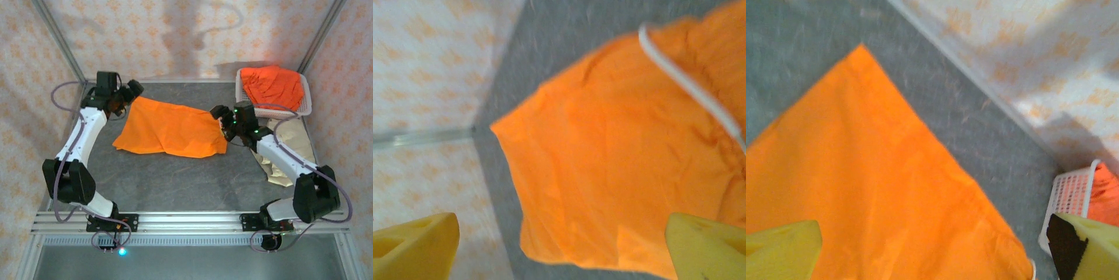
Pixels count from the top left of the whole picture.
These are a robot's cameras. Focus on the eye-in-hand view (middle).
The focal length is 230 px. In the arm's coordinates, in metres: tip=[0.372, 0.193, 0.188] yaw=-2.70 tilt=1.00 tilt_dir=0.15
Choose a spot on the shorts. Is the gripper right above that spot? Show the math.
Shorts: pixel (618, 164)
Going straight down, the gripper lands at: (704, 167)
Gap right in the image ≈ -0.089 m
Gap up in the image ≈ -0.023 m
Image right, in the arm's axes = (cos(yaw), sin(yaw)) = (cos(-2.70), sin(-2.70)) = (-0.904, -0.427)
Image up, in the arm's axes = (-sin(yaw), cos(yaw)) = (0.427, -0.904)
Move = gap right × image right + gap up × image up = -0.089 × (-0.904, -0.427) + (-0.023) × (0.427, -0.904) = (0.071, 0.059) m
Target = tip + move = (0.372, 0.193) + (0.071, 0.059) = (0.443, 0.252) m
Length of the move = √(0.071² + 0.059²) = 0.092 m
Lined up (within 0.02 m)? 0.092 ≥ 0.02, so no
